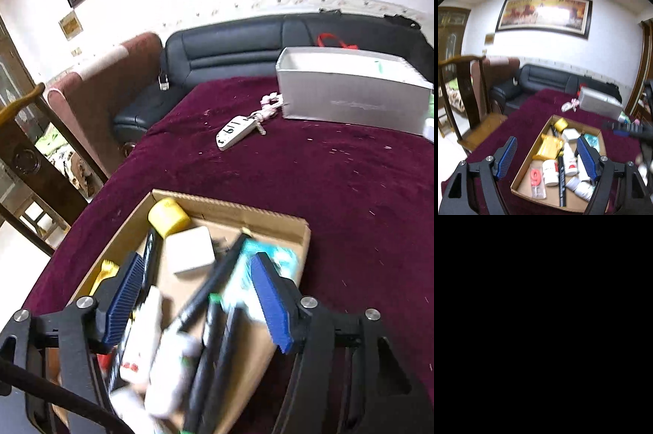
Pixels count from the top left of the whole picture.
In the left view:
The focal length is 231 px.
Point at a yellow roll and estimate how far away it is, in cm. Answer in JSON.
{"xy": [167, 217], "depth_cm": 25.7}
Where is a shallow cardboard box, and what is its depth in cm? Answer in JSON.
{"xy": [268, 216], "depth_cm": 21.9}
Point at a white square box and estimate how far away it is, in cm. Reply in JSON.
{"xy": [190, 253], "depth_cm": 22.0}
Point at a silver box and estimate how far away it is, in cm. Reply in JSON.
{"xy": [352, 89], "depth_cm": 26.9}
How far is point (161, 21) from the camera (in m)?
1.326
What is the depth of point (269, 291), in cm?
8.6
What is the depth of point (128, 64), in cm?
123.9
